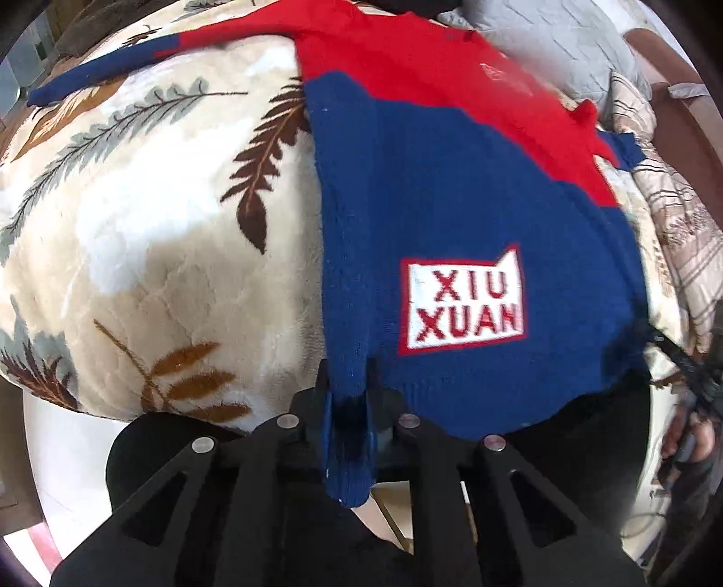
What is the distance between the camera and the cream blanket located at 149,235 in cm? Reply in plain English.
11 centimetres or so.
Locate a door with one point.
This image doesn't seem to have a door in it.
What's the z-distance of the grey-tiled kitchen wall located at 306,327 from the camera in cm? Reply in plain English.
I don't see any grey-tiled kitchen wall in this image.
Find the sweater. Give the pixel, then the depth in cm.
452,190, 13 centimetres
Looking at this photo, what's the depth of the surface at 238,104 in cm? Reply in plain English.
About 14 centimetres from the camera.
